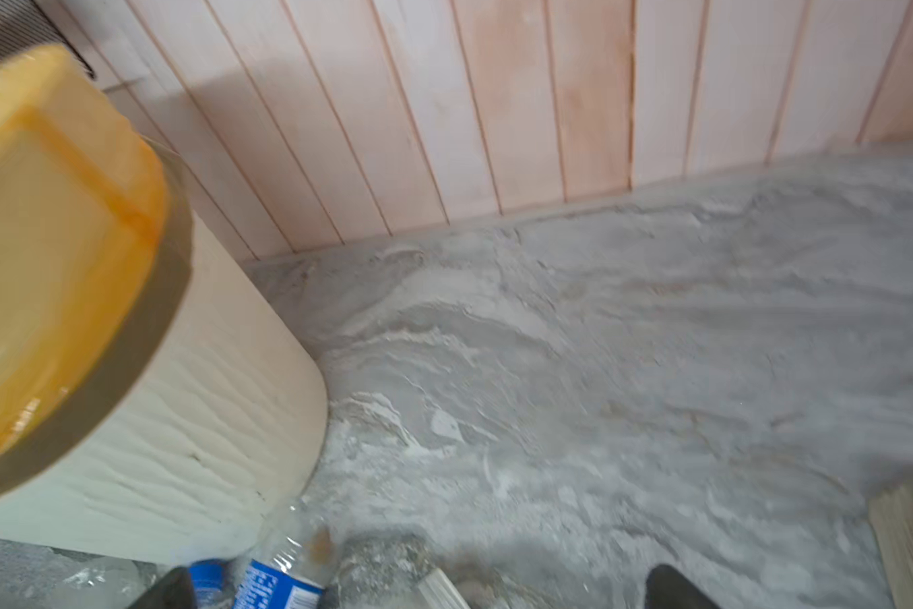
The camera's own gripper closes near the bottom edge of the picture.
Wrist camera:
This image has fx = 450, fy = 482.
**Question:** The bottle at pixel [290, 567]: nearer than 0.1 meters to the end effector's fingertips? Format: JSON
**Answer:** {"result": false}

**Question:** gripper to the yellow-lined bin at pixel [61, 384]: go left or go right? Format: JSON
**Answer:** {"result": "left"}

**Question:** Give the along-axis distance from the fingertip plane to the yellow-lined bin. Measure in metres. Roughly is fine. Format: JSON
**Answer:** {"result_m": 0.12}

